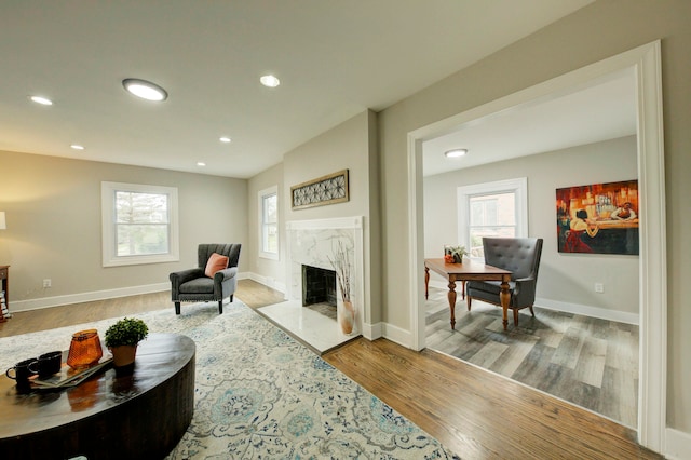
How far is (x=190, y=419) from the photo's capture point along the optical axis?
61.0 inches

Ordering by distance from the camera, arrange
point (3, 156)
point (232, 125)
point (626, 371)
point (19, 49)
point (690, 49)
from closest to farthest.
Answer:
point (690, 49), point (19, 49), point (626, 371), point (232, 125), point (3, 156)

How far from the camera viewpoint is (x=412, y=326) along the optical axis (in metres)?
2.40

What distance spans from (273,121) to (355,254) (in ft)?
5.93

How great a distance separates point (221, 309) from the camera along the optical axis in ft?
11.6

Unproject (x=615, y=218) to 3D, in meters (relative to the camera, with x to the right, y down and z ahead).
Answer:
(3.50, -0.15, 3.19)

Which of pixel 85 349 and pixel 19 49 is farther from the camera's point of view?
pixel 19 49

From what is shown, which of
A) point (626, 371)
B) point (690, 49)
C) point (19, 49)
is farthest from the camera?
point (626, 371)

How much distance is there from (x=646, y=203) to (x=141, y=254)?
21.4 ft

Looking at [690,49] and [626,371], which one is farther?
[626,371]

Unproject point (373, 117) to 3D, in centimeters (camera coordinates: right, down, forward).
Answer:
(30, -122, 267)

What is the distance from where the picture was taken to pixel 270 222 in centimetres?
535

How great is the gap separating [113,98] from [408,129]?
9.22ft

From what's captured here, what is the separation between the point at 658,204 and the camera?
1243 millimetres

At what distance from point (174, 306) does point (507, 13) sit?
505 cm

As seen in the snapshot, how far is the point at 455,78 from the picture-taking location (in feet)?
6.76

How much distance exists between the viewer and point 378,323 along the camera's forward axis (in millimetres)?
2672

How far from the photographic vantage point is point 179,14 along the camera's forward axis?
56.7 inches

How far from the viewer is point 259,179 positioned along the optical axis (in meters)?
5.52

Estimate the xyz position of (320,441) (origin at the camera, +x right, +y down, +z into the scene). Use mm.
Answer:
(-145, 1206, 1409)

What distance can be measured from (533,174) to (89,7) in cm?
503

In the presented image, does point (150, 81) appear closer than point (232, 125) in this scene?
Yes

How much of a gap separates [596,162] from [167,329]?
593 centimetres
